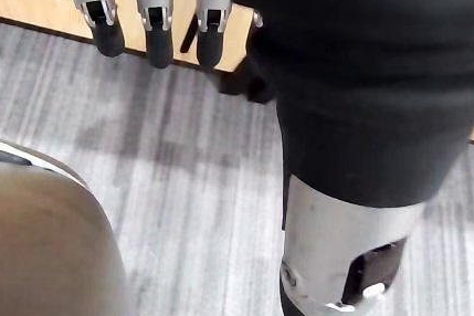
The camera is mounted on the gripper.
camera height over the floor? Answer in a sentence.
The camera is at 0.657 m.
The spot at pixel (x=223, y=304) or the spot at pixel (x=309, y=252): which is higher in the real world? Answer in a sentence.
The spot at pixel (x=309, y=252) is higher.
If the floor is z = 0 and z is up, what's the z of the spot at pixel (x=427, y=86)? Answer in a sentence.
Its height is 0.615 m.
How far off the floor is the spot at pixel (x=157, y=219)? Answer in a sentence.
Its height is 0.000 m.
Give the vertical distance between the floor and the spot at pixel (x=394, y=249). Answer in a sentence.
Its height is 0.584 m.
